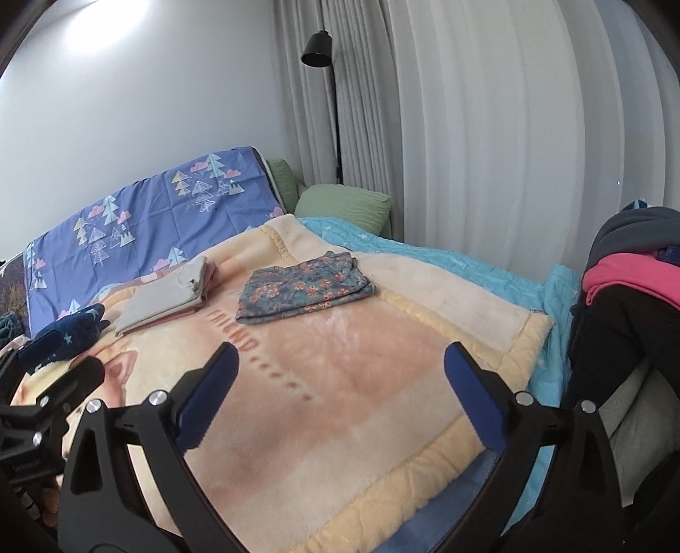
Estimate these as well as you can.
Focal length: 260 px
Prompt: Need to know the nearer one: the point at (280, 259) or the peach blanket seen at (361, 374).
Response: the peach blanket seen at (361, 374)

Prompt: I want to know how far the folded grey garment seen at (164, 298) is from the camera. Use cm.
Response: 46.9 centimeters

Prompt: If you measured from the camera, would the folded floral garment seen at (305, 286) or the point at (462, 274) be closer?
Response: the folded floral garment seen at (305, 286)

Prompt: Distance, the folded floral garment seen at (305, 286) to the folded grey garment seen at (164, 298), in cm?
Response: 32.3 centimeters

Prompt: What distance is the point at (310, 168) from the camera at, in cm?
Response: 145.8 centimeters

